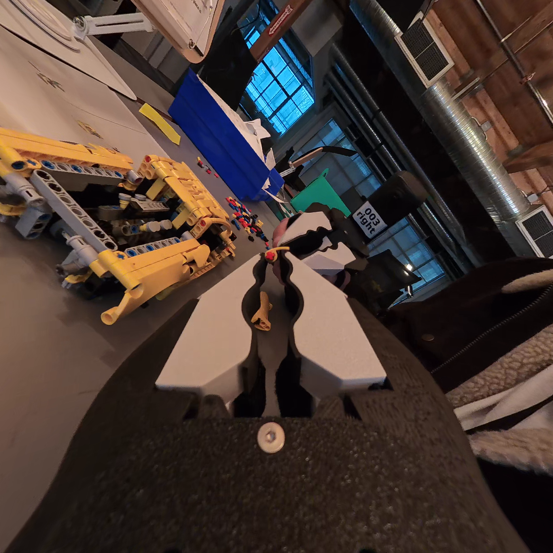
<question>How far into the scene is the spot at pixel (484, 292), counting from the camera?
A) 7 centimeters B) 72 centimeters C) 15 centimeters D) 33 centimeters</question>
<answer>D</answer>
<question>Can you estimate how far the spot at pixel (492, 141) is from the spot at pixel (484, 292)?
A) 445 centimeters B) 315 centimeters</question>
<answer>A</answer>
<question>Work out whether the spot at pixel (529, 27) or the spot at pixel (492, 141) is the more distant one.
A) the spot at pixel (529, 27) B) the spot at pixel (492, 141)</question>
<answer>B</answer>
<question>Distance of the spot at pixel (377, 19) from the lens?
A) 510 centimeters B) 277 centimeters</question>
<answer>B</answer>
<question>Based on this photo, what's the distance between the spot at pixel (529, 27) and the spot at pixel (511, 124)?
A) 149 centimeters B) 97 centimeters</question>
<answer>A</answer>
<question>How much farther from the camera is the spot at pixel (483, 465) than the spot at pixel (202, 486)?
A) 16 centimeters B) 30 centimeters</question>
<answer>A</answer>
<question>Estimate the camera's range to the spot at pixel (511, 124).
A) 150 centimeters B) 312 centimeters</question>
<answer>B</answer>
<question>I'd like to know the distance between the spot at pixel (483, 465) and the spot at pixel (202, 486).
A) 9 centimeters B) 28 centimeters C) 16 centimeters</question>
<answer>B</answer>
